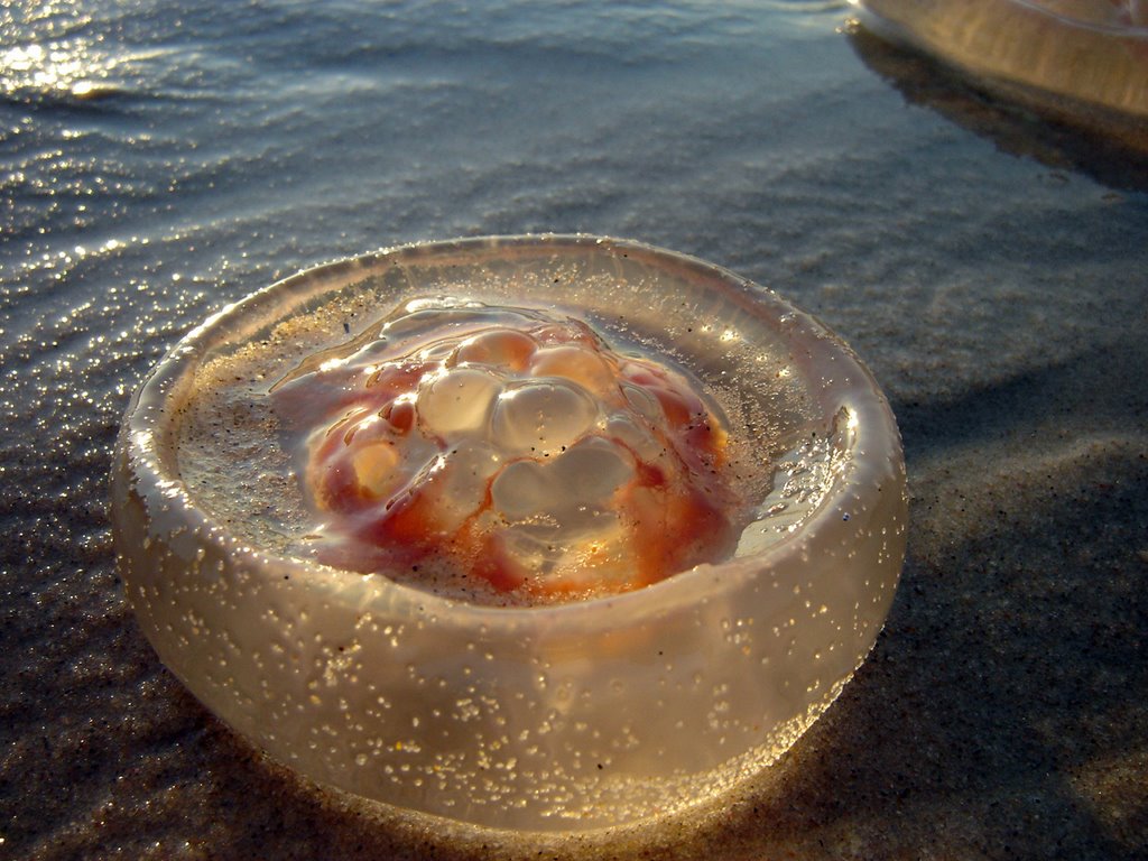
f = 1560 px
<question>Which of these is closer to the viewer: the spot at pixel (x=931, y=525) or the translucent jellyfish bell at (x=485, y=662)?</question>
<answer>The translucent jellyfish bell at (x=485, y=662).</answer>
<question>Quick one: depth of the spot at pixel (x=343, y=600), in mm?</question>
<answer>Approximately 272mm.</answer>
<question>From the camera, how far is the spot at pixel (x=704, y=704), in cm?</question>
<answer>Approximately 27.6cm.</answer>
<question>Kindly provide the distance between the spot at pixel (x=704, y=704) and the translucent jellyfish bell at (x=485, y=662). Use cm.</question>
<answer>Approximately 4.0cm.</answer>
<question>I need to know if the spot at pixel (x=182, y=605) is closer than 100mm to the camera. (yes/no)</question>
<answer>No.</answer>
